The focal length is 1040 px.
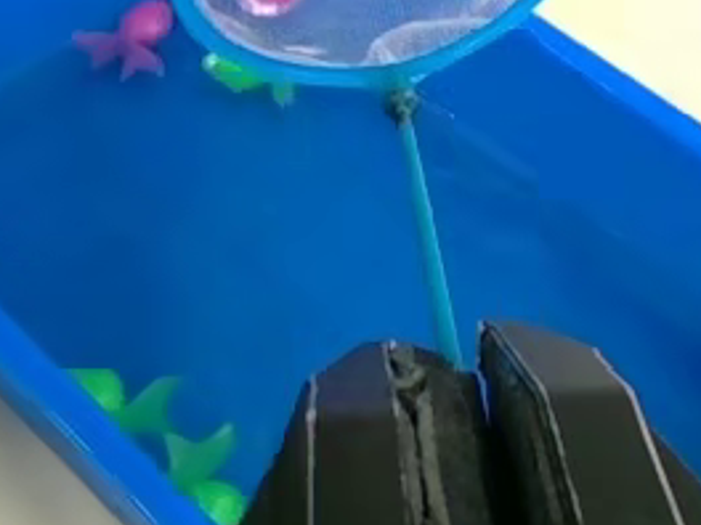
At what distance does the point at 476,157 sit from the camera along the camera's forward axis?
34.9 cm

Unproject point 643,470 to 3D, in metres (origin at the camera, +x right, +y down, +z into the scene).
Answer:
(0.019, 0.013, 0.066)

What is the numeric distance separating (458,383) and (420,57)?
111 mm

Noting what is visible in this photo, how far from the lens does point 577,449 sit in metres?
0.067

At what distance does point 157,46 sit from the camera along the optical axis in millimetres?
375

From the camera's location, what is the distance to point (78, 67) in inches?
14.46

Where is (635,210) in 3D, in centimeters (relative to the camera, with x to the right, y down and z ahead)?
(8.8, -1.6, 32.0)

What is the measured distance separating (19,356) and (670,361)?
184 millimetres

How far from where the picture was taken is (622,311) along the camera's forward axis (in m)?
0.317

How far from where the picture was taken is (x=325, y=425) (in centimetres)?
7.1

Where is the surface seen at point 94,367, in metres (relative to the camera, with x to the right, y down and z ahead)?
(-0.074, 0.031, 0.304)

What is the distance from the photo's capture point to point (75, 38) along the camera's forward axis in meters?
0.370

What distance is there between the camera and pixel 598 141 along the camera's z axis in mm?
320

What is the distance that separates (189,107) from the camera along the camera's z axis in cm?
35.9
